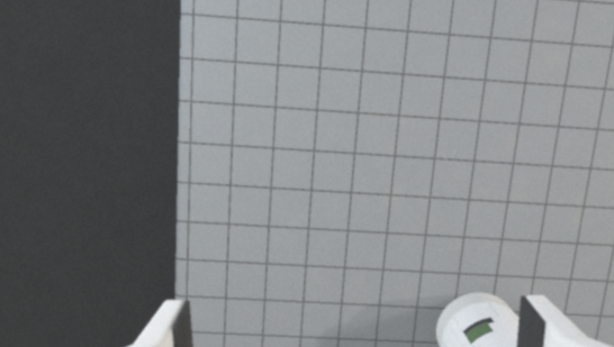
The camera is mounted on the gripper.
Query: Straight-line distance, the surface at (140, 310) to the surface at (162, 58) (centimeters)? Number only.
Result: 49.7
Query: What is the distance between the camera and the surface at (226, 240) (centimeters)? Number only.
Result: 35.4
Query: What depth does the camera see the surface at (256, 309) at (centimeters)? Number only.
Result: 36.4
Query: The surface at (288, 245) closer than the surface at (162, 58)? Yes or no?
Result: Yes
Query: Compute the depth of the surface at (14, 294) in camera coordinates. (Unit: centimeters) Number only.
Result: 107.0
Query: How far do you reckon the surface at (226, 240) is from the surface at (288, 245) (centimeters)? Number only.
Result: 4.0
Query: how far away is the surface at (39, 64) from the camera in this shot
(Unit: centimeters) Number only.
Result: 97.6
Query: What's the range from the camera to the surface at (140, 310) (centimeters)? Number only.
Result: 108.3
